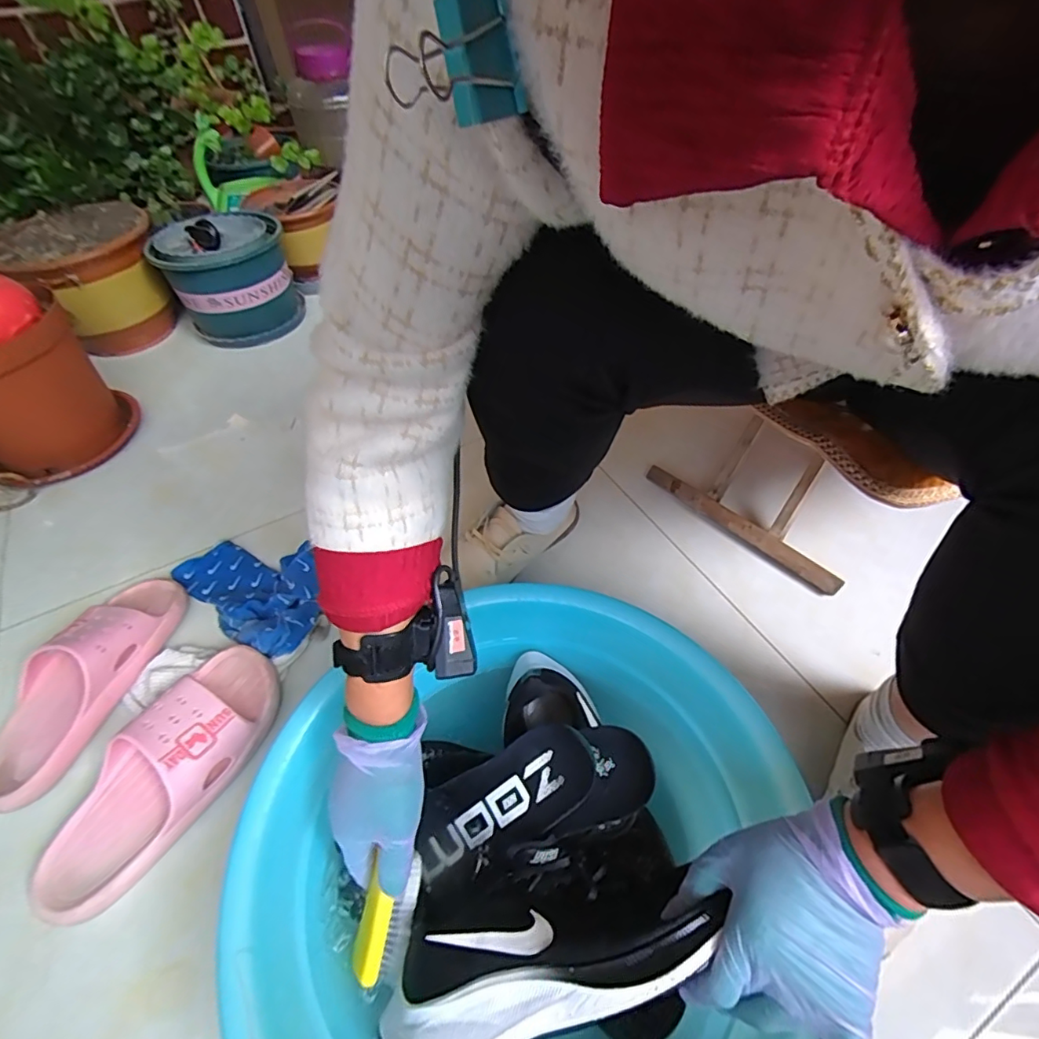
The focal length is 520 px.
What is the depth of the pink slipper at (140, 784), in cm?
50.4
